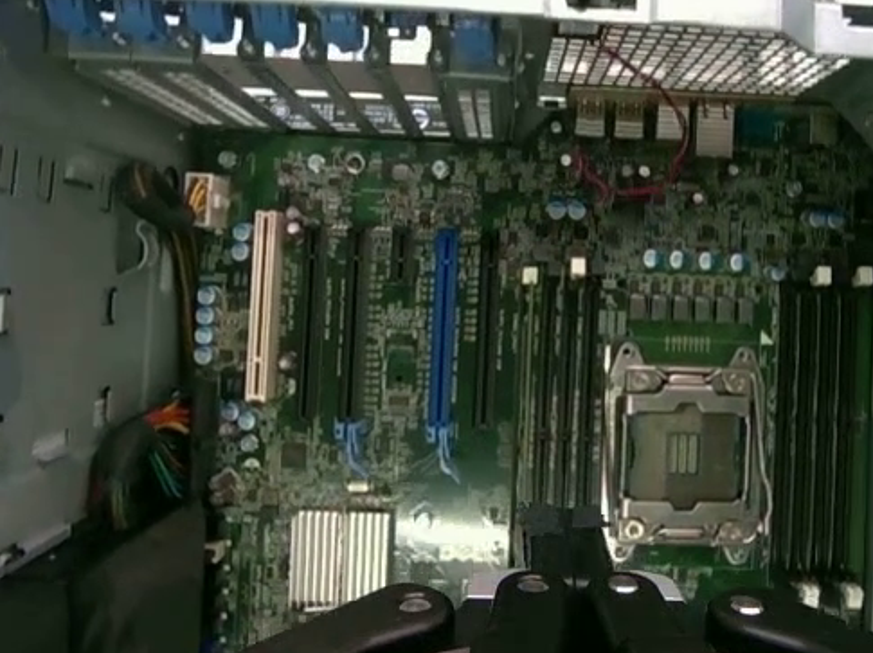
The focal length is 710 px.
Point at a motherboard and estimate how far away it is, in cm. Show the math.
Location: (454, 337)
Opposite edges: (211, 393), (869, 358)
Apparent size = √((869 - 211)² + (393 - 358)²) = 659 px
Actual size ≈ 31.3 cm
Depth = focal length × actual size / apparent size = 710 × 31.3 / 659 = 33.7 cm
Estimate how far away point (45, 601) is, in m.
0.210
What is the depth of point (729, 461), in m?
0.337
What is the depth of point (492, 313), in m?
0.335
